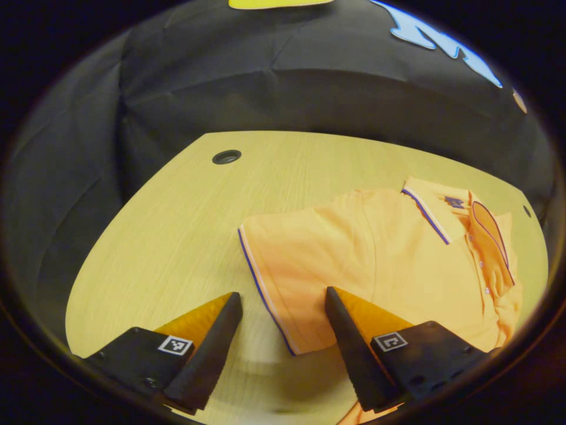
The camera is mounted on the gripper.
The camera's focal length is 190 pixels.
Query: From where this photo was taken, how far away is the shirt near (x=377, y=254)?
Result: Looks like 6.8 inches.
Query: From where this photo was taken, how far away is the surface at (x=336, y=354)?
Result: Looks like 4.3 inches.
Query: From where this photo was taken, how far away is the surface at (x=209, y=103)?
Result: Looks like 16.2 inches.
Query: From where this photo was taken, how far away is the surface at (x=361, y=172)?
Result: Looks like 11.7 inches.
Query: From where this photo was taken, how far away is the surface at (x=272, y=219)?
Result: Looks like 8.2 inches.
